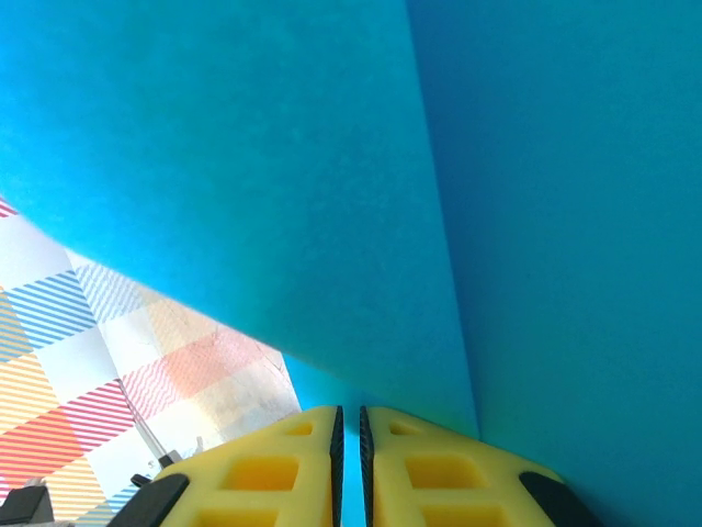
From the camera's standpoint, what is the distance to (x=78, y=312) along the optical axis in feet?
1.915

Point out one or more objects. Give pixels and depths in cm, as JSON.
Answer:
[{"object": "teal paper", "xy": [328, 187], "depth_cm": 6.0}]

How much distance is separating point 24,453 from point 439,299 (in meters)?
0.711

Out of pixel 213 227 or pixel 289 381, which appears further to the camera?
pixel 289 381

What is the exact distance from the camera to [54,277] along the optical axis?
56.0 cm

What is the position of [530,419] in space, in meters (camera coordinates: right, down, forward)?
(0.026, 0.022, 0.061)

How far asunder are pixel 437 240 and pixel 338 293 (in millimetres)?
18

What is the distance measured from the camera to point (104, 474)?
636mm

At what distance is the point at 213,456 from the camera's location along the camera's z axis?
0.069m

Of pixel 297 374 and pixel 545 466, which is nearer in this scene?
pixel 545 466

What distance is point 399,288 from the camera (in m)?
0.066

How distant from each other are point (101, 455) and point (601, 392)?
746 millimetres

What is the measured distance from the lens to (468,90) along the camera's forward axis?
0.159 ft

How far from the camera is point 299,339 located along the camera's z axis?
0.072 m

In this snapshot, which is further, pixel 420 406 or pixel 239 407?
pixel 239 407

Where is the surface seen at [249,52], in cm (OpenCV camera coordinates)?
(-1.2, -2.6, 5.3)

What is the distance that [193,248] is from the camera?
65mm

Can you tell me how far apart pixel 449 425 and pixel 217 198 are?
54 millimetres
